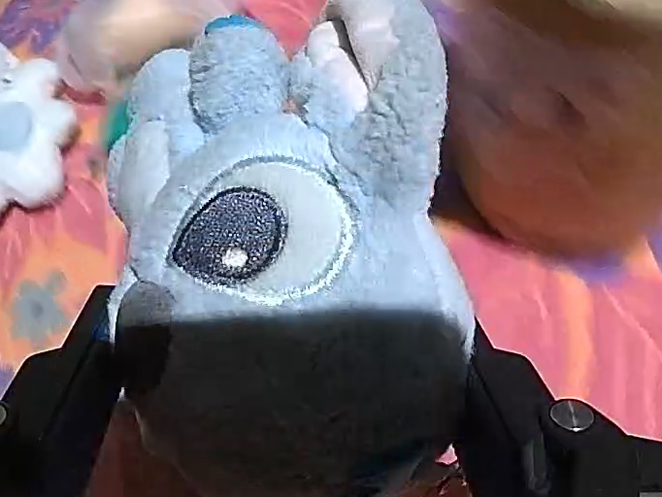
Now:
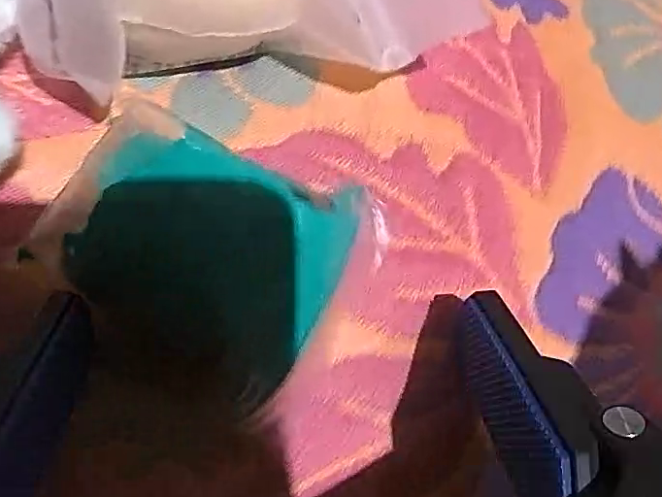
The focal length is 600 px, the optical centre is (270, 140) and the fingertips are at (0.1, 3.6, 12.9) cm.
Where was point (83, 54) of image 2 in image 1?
[95, 74]
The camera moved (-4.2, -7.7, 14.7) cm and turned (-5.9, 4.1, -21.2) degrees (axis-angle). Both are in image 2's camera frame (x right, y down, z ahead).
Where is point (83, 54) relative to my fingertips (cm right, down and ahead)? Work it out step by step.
Match in image 1: (95, 74)
Lens distortion: too large to triangulate
Depth by eye ≈ 13.4 cm
Right of the camera ≈ -4.4 cm
Down from the camera ≈ -2.0 cm
From the fingertips = (right, down, depth) - fingertips = (-4.4, -2.0, 13.4) - (0.1, 3.6, 12.9) = (-4.5, -5.6, 0.5) cm
Would closing now pinch that exact spot? no
